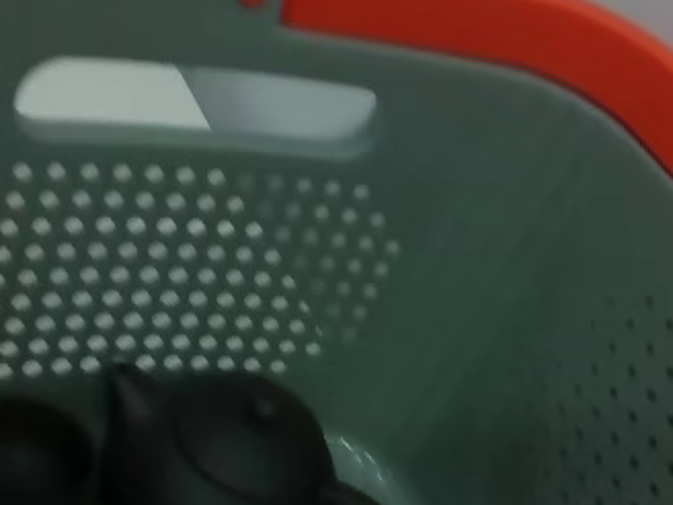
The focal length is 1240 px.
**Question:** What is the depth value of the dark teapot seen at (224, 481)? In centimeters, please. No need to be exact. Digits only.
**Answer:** 38

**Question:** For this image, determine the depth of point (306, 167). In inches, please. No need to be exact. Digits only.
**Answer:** 15

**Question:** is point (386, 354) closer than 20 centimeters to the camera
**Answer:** No

